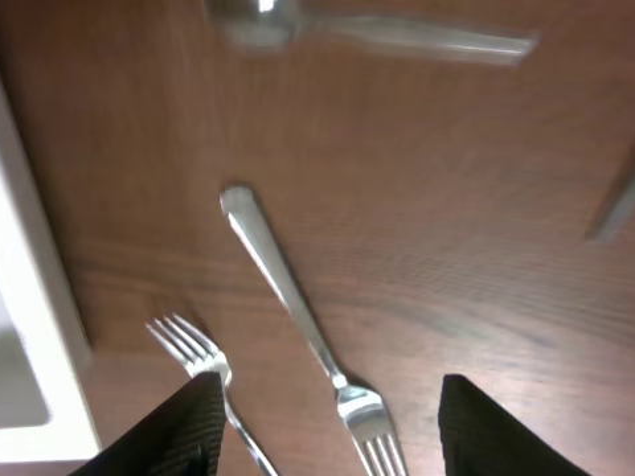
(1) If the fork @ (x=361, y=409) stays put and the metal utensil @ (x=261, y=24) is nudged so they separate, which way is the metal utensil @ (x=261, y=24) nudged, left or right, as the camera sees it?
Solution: Left
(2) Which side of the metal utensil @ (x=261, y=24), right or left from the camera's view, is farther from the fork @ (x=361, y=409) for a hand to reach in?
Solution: Left
